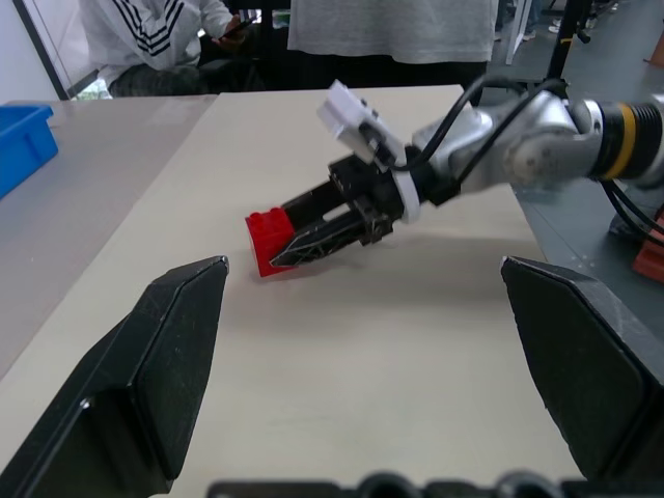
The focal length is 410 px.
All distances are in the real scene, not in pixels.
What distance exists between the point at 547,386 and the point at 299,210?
263 millimetres

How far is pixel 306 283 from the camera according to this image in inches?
12.69

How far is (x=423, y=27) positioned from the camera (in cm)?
82.6

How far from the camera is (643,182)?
0.303m

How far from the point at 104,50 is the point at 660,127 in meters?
1.479

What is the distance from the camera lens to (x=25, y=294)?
13.33 inches

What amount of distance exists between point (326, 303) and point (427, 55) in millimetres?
734

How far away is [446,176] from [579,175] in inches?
3.79

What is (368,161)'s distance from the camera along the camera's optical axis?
286mm

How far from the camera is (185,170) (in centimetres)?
48.8

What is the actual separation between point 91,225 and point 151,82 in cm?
108.0

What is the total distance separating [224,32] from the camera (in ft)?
4.111

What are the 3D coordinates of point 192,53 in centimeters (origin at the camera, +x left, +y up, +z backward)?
(43.0, 61.1, -125.9)

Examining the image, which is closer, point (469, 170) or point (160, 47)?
point (469, 170)

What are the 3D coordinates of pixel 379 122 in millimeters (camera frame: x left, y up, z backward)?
(-32, 85, -273)

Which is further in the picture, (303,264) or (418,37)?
(418,37)

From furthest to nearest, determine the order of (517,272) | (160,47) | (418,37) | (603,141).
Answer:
(160,47) > (418,37) > (603,141) > (517,272)

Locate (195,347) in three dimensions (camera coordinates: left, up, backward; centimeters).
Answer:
(2.6, -1.9, -7.9)

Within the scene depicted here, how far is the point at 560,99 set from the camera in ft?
0.952

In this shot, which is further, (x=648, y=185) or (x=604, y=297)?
(x=648, y=185)

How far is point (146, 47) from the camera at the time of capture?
1.198m

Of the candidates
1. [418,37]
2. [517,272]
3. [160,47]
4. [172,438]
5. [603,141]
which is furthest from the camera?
[160,47]

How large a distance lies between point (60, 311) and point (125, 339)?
0.315m
